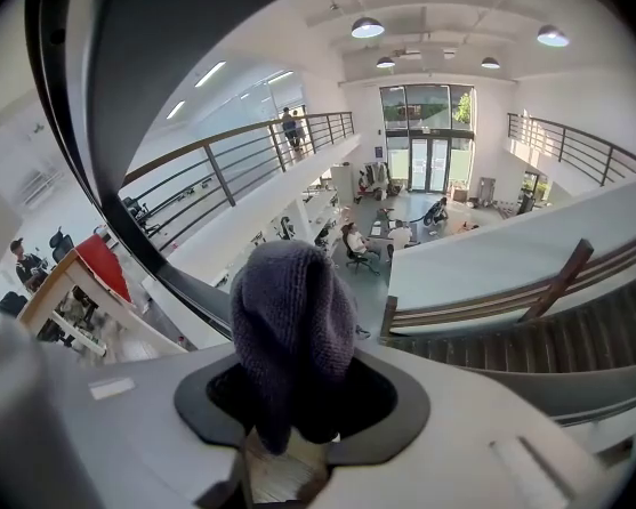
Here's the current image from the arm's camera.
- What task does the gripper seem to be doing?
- Holding up a knitted cloth item
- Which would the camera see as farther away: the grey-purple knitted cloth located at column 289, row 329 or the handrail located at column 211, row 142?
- The handrail
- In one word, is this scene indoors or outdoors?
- Indoors
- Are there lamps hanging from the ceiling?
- Yes, several dome-shaped lamps hang from the ceiling.
